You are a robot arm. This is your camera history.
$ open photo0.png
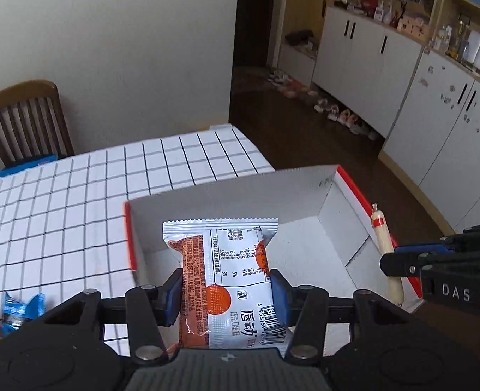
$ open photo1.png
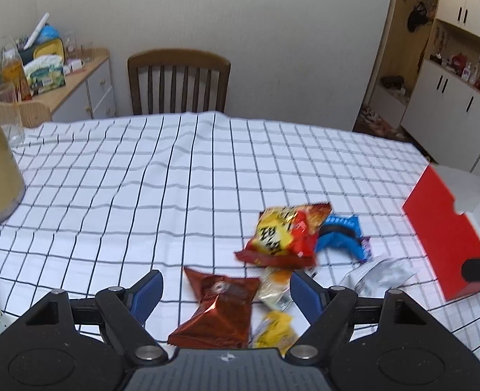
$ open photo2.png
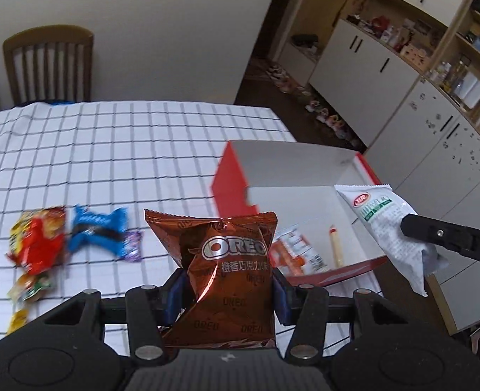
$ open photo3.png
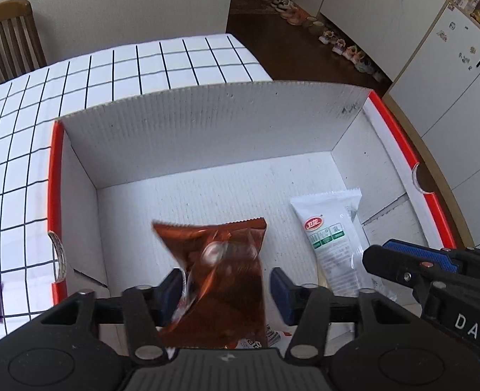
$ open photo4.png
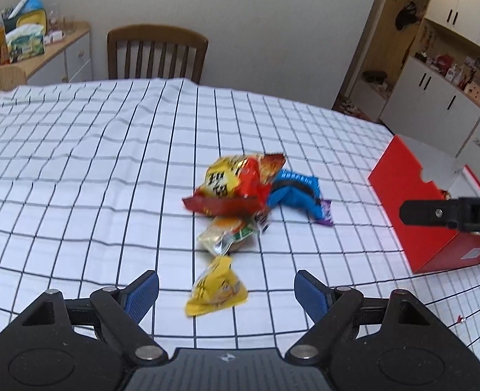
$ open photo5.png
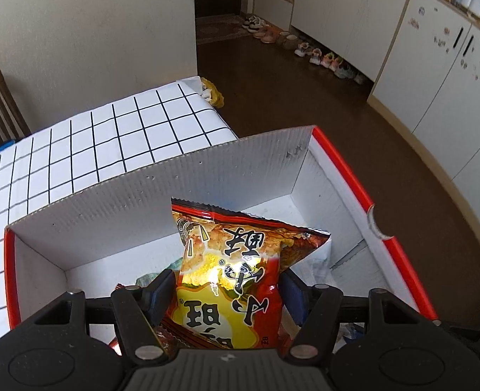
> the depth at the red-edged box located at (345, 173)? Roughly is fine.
191 millimetres.
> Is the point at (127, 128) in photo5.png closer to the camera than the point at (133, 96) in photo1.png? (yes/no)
Yes.
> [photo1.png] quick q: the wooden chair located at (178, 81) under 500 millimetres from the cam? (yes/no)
No.
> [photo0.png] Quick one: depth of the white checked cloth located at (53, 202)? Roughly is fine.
370 millimetres.
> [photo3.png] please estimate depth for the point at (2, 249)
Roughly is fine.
185 millimetres.
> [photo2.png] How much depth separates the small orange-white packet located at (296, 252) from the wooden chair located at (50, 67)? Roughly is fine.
430 millimetres.
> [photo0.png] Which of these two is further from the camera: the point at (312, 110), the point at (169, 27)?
The point at (312, 110).
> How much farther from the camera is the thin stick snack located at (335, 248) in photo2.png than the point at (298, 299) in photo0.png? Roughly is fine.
331 millimetres.
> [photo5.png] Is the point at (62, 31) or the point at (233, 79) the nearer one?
The point at (62, 31).
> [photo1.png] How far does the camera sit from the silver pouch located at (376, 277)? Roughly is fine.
289 millimetres.
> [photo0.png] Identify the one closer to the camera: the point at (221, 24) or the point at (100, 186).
The point at (100, 186).
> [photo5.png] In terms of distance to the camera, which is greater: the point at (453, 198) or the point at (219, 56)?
The point at (219, 56).
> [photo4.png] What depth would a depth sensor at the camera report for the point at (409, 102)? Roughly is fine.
1953 millimetres.
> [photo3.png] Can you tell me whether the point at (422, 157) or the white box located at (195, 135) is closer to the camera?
The white box located at (195, 135).
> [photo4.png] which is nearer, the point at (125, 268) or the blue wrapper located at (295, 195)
The point at (125, 268).
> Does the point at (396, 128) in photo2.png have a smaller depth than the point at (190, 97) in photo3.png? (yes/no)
No.
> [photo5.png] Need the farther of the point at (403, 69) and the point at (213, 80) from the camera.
The point at (213, 80).
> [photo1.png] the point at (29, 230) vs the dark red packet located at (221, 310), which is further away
The point at (29, 230).
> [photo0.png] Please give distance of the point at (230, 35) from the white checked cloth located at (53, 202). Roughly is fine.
989 millimetres.
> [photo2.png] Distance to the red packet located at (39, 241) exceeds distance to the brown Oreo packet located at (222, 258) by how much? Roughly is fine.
113 millimetres.
